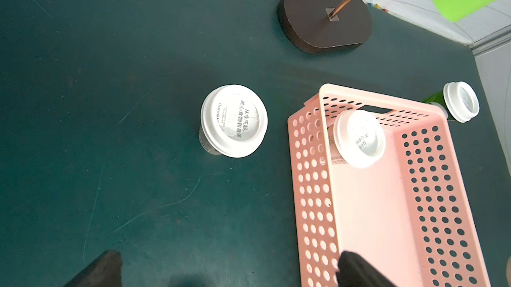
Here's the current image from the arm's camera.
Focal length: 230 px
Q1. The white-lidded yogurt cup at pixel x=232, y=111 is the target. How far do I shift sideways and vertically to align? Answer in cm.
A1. Right: 0.2 centimetres, up: 0.3 centimetres

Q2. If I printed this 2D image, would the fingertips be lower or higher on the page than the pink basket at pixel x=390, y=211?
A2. Lower

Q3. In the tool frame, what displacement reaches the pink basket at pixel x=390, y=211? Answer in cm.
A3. Right: 26.3 centimetres, down: 18.3 centimetres, forward: 21.8 centimetres

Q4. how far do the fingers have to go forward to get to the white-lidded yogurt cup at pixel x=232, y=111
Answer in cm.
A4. About 16.3 centimetres

